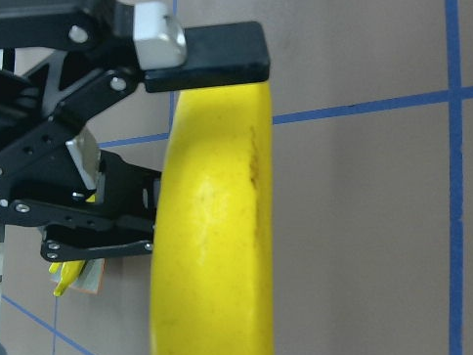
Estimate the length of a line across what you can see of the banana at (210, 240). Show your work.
True size ≈ 3.9 cm
Opposite edges: (155, 241), (271, 240)
Size in the image = √((271 - 155)² + (241 - 240)²) = 116 px
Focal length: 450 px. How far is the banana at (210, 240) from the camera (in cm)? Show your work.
Depth = focal length · true size / size in the image = 450 · 3.9 / 116 = 15.1 cm
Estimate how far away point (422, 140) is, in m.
0.397
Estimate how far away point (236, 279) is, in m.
0.140
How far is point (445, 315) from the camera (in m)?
0.373
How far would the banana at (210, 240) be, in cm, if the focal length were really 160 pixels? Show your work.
Depth = focal length · true size / size in the image = 160 · 3.9 / 116 = 5.4 cm
